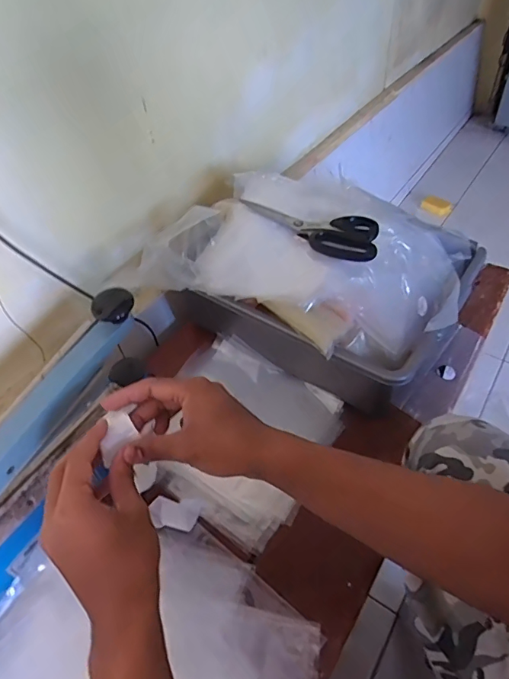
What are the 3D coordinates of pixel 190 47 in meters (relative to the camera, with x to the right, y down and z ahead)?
(-0.096, -0.442, 0.699)

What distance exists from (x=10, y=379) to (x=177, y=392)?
0.33m

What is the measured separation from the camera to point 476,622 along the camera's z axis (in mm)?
411

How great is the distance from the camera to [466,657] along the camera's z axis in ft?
1.43

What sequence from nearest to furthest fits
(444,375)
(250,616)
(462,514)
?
(462,514) → (250,616) → (444,375)

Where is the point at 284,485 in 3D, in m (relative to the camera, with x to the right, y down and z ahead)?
(0.026, 0.123, 0.401)

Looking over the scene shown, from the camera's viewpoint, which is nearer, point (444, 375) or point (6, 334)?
point (6, 334)

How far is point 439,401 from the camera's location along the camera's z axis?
0.64 m

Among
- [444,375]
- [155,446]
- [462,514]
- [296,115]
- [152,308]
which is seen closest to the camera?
[462,514]

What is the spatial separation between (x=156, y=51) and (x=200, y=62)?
9.7 centimetres

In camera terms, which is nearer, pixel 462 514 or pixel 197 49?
pixel 462 514

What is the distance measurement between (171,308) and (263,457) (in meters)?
0.43

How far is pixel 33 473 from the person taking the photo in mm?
508

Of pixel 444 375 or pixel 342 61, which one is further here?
pixel 342 61

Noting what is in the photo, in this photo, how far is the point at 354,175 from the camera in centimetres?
140.4

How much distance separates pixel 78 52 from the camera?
575mm

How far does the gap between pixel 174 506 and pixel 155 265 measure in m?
0.31

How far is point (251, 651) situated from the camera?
0.45m

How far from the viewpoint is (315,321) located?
557 mm

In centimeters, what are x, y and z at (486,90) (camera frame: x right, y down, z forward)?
(87.6, -94.0, 172.5)

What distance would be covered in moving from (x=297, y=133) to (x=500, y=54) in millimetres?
1158

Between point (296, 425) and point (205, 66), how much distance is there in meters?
0.57

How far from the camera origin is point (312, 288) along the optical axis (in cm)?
56.9
